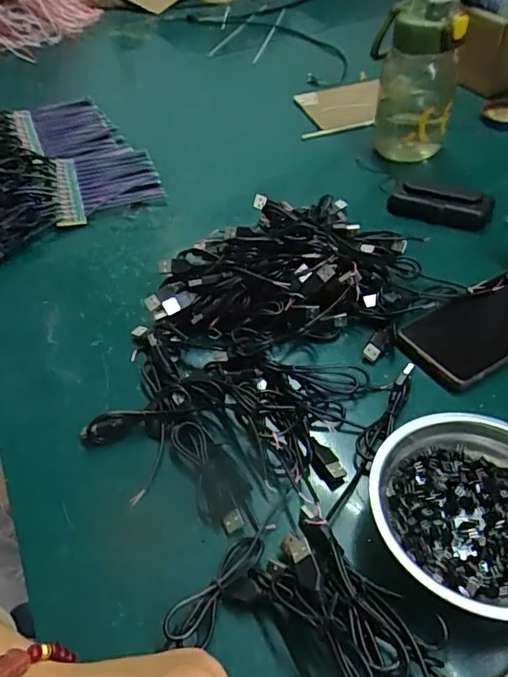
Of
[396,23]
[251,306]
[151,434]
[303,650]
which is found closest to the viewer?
[303,650]

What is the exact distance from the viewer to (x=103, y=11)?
1.095m

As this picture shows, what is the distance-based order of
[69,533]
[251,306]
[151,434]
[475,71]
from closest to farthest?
[69,533] < [151,434] < [251,306] < [475,71]

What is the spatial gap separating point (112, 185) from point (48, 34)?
569 millimetres

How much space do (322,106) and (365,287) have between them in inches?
16.41

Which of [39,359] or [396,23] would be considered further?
[396,23]

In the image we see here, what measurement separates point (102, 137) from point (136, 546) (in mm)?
595

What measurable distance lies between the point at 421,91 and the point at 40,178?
0.481 metres

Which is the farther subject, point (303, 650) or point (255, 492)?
point (255, 492)

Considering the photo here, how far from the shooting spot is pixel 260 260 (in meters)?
0.450

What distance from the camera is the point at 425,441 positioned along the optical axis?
342 millimetres

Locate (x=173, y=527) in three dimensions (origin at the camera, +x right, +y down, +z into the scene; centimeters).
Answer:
(-5.4, 12.6, 32.8)

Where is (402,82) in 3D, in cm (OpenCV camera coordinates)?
(17.4, -30.0, 61.1)

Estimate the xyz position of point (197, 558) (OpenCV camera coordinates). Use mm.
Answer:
(-36, 140, 313)

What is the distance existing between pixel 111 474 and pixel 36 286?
252 millimetres

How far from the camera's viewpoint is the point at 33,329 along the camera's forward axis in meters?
0.477

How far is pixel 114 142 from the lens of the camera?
2.365ft

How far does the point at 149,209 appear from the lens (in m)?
0.614

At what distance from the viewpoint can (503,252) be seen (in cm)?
52.4

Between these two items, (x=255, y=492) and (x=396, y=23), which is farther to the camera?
(x=396, y=23)

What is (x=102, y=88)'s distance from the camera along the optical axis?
1.195m

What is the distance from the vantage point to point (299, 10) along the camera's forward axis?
40.86 inches

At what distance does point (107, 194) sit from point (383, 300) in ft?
1.241
